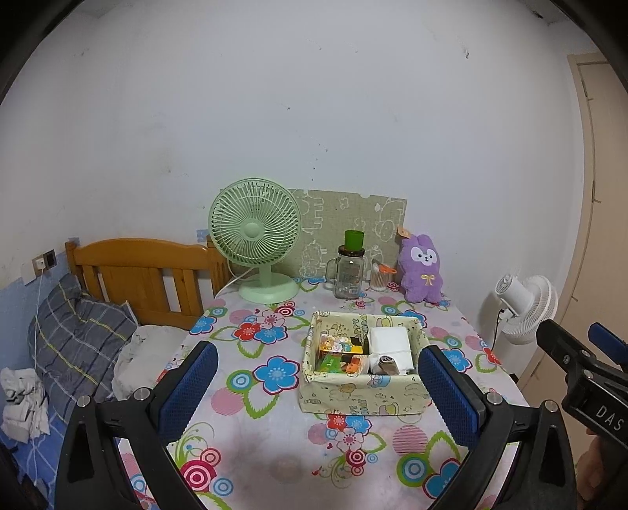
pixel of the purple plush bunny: (422, 271)
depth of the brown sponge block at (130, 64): Not in the image.
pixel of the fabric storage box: (363, 396)
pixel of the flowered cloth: (271, 432)
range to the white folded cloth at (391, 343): 372 mm.
